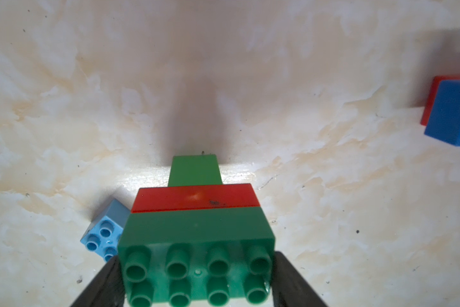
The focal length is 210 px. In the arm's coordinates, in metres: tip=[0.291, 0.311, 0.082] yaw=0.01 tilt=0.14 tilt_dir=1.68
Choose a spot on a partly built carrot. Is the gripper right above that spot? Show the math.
Partly built carrot: pixel (195, 197)
Spot straight below the gripper: (200, 268)
Error right in the image ≈ -0.003 m
Error up in the image ≈ 0.023 m
Image right, in the arm's axes = (cos(yaw), sin(yaw)) = (cos(0.01), sin(0.01)) = (1.000, 0.010)
Image up, in the arm's axes = (-sin(yaw), cos(yaw)) = (-0.010, 1.000)
Move = error right * image right + error up * image up = -0.003 * (1.000, 0.010) + 0.023 * (-0.010, 1.000) = (-0.003, 0.023) m
Goal = tip + move = (0.291, 0.311) + (-0.003, 0.023) = (0.288, 0.334) m
Length of the move = sqrt((-0.003)^2 + 0.023^2) = 0.023 m
Lined up (within 0.02 m)? 0.023 >= 0.02, so no
